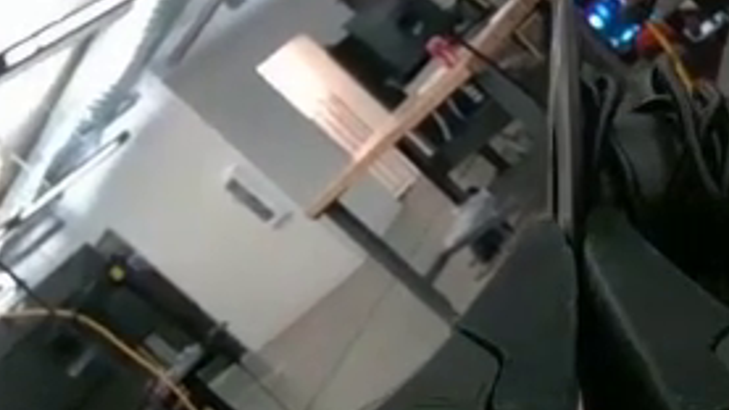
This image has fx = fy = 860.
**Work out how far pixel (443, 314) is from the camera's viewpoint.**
Depth: 3.75m.

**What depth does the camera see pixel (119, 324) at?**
Its depth is about 2.82m.

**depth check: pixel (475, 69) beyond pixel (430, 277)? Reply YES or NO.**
NO

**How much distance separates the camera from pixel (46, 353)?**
That's 2.79m.

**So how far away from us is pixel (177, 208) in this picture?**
Approximately 5.44m.

